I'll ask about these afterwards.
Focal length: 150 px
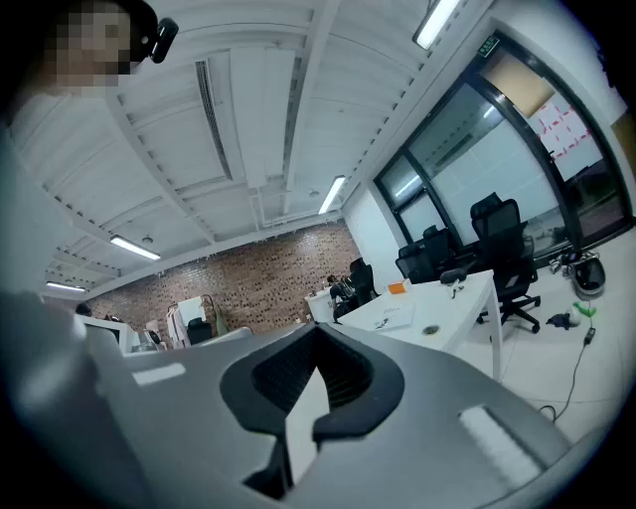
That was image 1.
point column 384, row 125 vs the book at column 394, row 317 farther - point column 384, row 125
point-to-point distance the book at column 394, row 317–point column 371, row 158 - 2.80 meters
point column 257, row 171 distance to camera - 1.67 meters
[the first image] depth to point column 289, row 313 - 3.05 meters
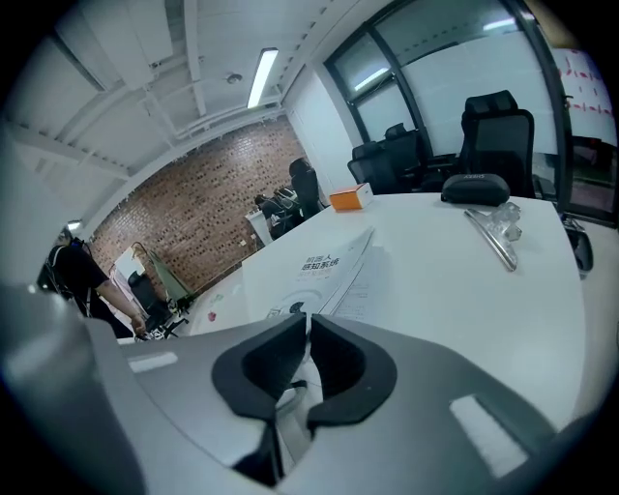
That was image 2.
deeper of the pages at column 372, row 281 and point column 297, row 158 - point column 297, row 158
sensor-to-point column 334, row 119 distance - 1.85 meters
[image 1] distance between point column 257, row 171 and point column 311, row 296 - 2.65 meters
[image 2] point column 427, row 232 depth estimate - 0.24 meters
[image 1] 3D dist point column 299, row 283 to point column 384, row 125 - 3.49 meters
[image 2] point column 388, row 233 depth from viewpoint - 0.30 meters
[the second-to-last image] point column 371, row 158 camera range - 2.48 meters
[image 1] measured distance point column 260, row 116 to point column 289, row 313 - 3.29 meters
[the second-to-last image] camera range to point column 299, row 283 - 3.31 meters
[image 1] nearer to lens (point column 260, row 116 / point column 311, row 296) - point column 260, row 116
